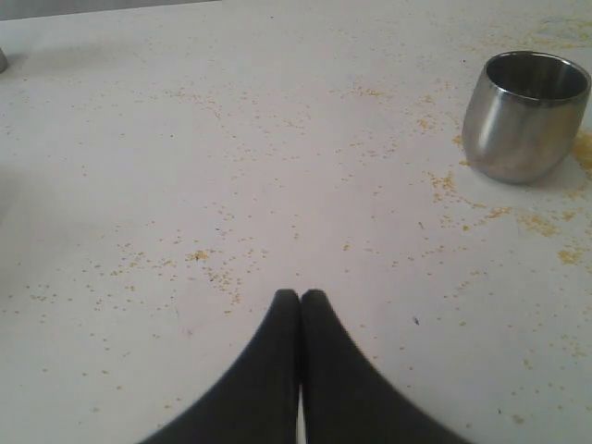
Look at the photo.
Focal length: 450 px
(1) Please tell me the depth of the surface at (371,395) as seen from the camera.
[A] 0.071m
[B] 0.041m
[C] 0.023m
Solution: A
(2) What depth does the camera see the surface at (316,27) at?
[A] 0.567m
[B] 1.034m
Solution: A
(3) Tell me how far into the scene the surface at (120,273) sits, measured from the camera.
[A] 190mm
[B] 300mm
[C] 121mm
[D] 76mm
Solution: B
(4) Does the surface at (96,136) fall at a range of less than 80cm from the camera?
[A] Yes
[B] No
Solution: A
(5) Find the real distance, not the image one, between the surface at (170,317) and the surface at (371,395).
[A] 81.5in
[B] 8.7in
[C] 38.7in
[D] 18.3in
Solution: B
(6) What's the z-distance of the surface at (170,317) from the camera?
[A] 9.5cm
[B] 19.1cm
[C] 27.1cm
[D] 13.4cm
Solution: C
